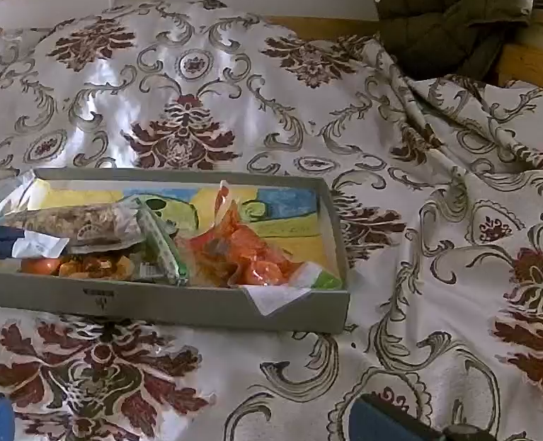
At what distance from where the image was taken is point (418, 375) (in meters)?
0.299

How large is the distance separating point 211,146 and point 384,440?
678 millimetres

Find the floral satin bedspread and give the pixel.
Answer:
(423, 417)

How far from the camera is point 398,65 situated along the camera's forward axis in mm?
1005

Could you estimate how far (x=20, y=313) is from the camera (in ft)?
1.233

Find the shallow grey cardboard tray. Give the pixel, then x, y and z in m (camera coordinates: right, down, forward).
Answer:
(105,299), at (-0.123, 0.059, 0.375)

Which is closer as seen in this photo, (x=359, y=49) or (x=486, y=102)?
(x=486, y=102)

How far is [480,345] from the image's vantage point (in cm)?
35.2

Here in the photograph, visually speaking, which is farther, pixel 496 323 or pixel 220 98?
pixel 220 98

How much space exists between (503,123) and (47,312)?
61.9 cm

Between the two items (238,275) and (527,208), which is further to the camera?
(527,208)

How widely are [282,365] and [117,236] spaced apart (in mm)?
191

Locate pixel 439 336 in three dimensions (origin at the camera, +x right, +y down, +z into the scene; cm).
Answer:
(12.3, 8.0, 35.7)

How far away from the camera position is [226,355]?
0.363 m

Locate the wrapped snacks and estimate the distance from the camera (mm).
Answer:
[105, 233], 448 mm

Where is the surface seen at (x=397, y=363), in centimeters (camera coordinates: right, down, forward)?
(8.8, 9.5, 34.3)

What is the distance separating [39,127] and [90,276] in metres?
0.419

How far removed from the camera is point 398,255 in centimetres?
45.5

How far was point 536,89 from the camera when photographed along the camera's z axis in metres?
0.648

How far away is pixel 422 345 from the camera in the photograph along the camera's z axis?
36.0 centimetres
